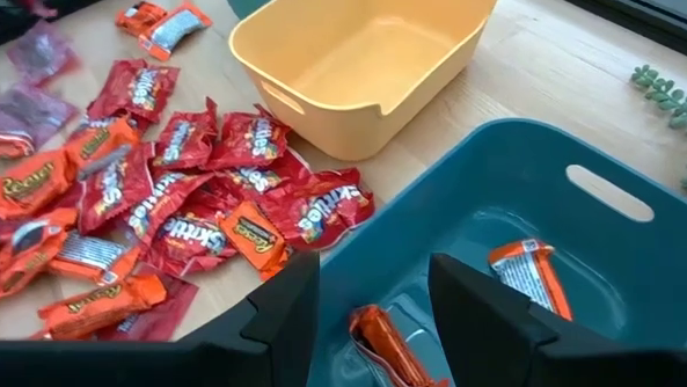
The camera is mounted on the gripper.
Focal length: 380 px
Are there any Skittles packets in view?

Yes, several red ones.

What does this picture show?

A black gripper is over a teal bin holding two orange-wrapped candies, next to a pile of wrapped candy and a light orange bin on a wooden surface.

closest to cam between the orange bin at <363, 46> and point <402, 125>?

point <402, 125>

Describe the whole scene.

Red Skittles packets and orange Reese's packages are piled on a light wooden surface at the left, with a couple of purplish packets near the edge. An empty light orange bin sits at the top, and a teal bin on the right has two orange-wrapped candies in it. The dark fingers of a gripper reach in from the bottom, and a bit of green plant shows at the right edge.

